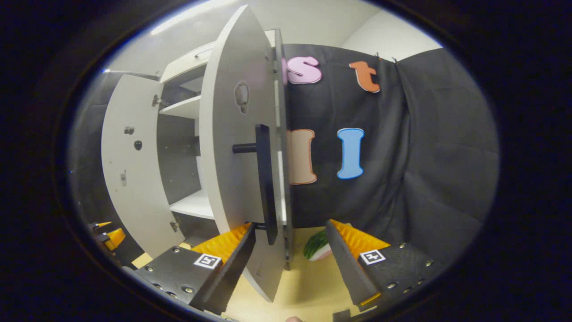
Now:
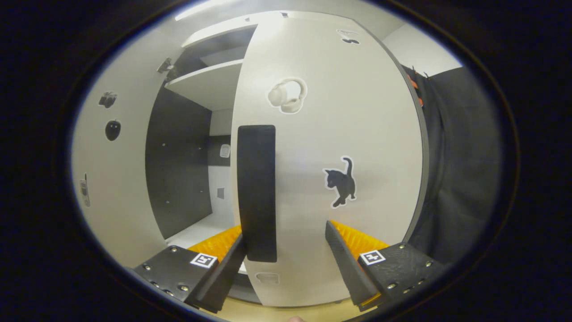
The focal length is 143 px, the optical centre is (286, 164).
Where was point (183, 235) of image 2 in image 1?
[182, 202]
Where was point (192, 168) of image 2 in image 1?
[186, 159]
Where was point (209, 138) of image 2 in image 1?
[194, 138]
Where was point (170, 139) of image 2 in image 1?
[170, 144]
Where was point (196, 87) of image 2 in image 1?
[179, 111]
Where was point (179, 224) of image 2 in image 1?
[179, 195]
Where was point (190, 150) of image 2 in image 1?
[183, 148]
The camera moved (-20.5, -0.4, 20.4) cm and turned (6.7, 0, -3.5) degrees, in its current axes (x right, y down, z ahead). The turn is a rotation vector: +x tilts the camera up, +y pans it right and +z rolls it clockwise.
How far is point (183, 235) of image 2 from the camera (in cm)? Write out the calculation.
In image 1: (182, 202)
Lens distortion: too large to triangulate
Estimated depth ≈ 27.2 cm
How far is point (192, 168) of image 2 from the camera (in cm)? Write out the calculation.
In image 1: (186, 159)
Lens distortion: too large to triangulate
Estimated depth ≈ 38.3 cm
